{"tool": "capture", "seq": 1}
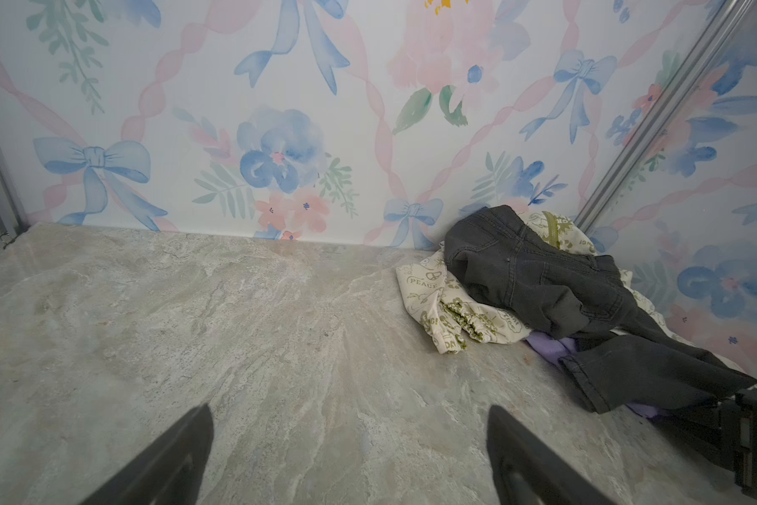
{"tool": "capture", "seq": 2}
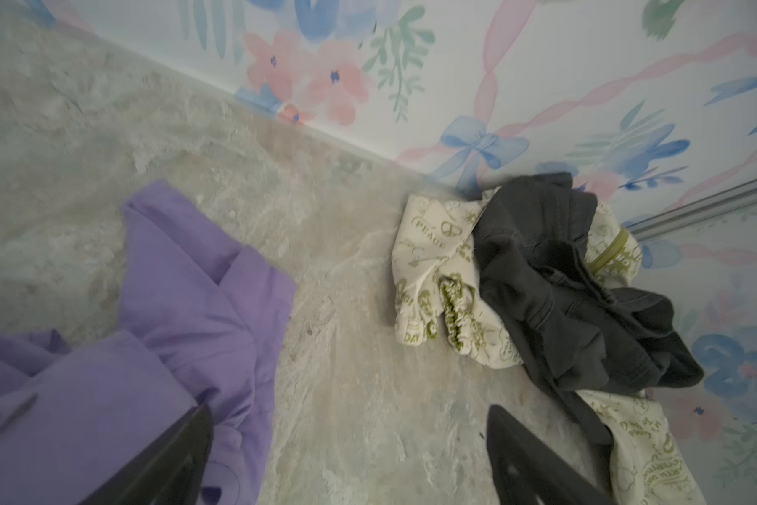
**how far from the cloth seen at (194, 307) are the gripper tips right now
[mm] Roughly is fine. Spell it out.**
one hundred sixty-one millimetres

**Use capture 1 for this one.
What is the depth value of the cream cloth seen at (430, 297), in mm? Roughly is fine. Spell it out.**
four hundred twenty-one millimetres

